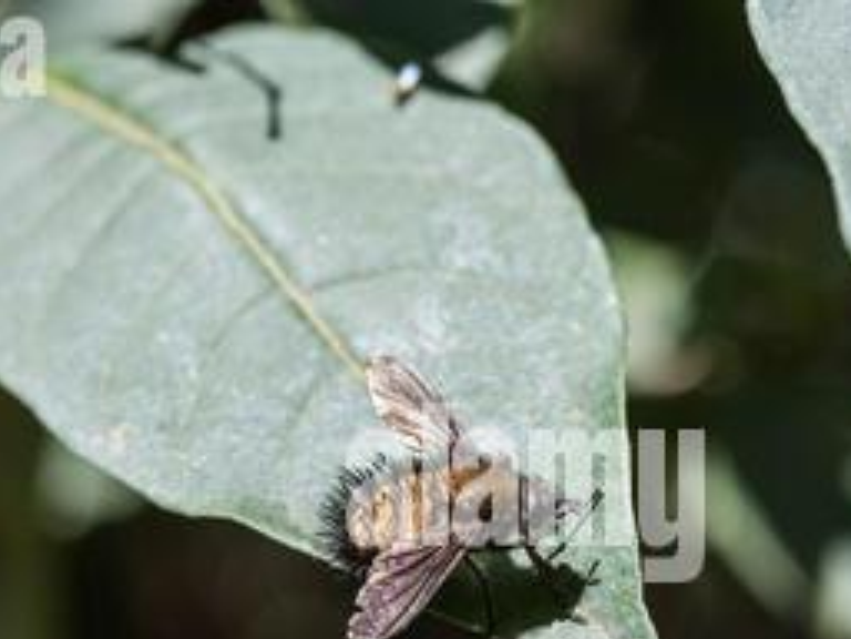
As for the point at x=836, y=421 and the point at x=237, y=277, the farther away is the point at x=836, y=421.
In camera coordinates, the green leaf at x=280, y=287 has a depth of 211 mm.
The tachinid fly sits 205 mm from the camera.
The distance of the point at x=383, y=108 from the green leaf at x=280, y=287 is about 21 mm.
